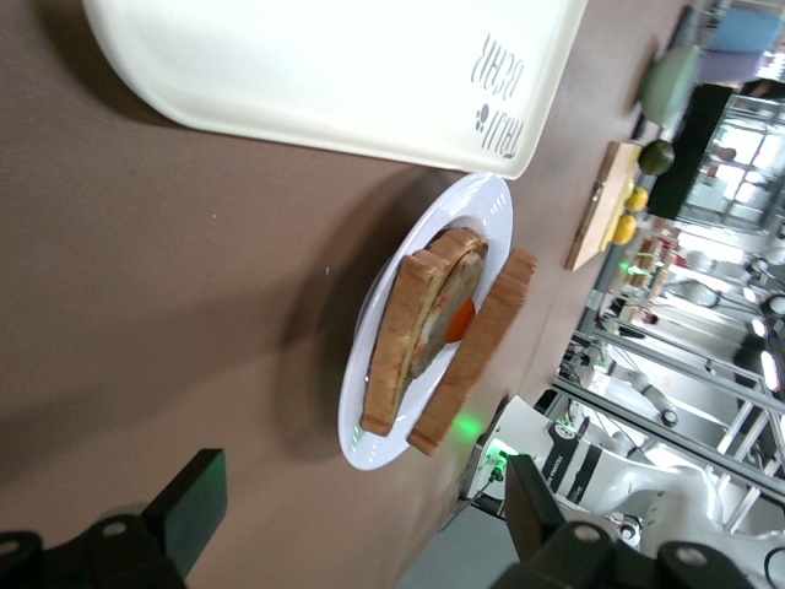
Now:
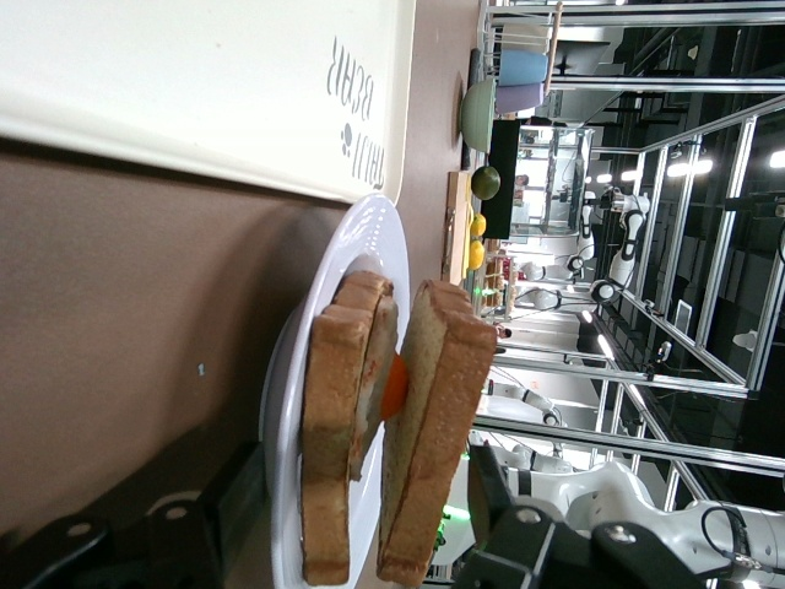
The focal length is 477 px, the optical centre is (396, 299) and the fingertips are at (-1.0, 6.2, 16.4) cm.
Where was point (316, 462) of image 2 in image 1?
[384, 351]
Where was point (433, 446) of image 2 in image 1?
[461, 364]
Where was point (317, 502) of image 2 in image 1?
[378, 377]
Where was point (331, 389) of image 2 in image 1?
[403, 306]
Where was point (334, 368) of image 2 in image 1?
[408, 293]
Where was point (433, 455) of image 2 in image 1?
[460, 371]
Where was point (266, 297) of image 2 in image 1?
[383, 232]
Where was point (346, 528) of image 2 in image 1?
[394, 402]
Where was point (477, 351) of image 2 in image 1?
[505, 307]
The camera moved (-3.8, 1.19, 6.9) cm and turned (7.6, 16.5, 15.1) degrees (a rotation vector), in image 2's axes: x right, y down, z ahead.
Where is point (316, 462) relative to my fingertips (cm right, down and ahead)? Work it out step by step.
Same point in image 1: (384, 351)
Lens distortion: small
With the camera's turn undone = (384, 351) rotated by (-7.6, -16.5, -15.1) degrees = (265, 440)
Shift in x = 265 - 316 = -51 px
Pixels from centre = 265 - 396 = -131 px
Depth = (focal length * move right - pixels from centre * move ahead) / shift = (477 * (-3.8) - (-131) * 6.9) / (-51) = (-1812.6 - (-903.9)) / (-51) = -908.7 / (-51) = 17.8 cm
Right of the camera = (x - centre x) * depth / focal length = (316 - 396) * 17.8 / 477 = -3.0 cm
Down from the camera = (y - centre y) * depth / focal length = (462 - 299) * 17.8 / 477 = 6.1 cm
Offset = (right, down, depth) - fingertips = (-3.0, 6.1, 17.8) - (-1.0, 6.2, 16.4) = (-2.0, -0.1, 1.4) cm
Would closing now pinch that exact spot? maybe
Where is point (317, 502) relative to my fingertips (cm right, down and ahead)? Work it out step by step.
Same point in image 1: (378, 377)
Lens distortion: small
With the camera's turn undone = (378, 377) rotated by (-7.6, -16.5, -15.1) degrees = (266, 470)
Shift in x = 266 - 317 = -51 px
Pixels from centre = 266 - 396 = -130 px
Depth = (focal length * move right - pixels from centre * move ahead) / shift = (477 * (-3.8) - (-130) * 6.9) / (-51) = (-1812.6 - (-897)) / (-51) = -915.6 / (-51) = 18.0 cm
Right of the camera = (x - centre x) * depth / focal length = (317 - 396) * 18.0 / 477 = -3.0 cm
Down from the camera = (y - centre y) * depth / focal length = (502 - 299) * 18.0 / 477 = 7.7 cm
Offset = (right, down, depth) - fingertips = (-3.0, 7.7, 18.0) - (-1.0, 6.2, 16.4) = (-2.0, 1.5, 1.6) cm
Would closing now pinch that exact spot? maybe
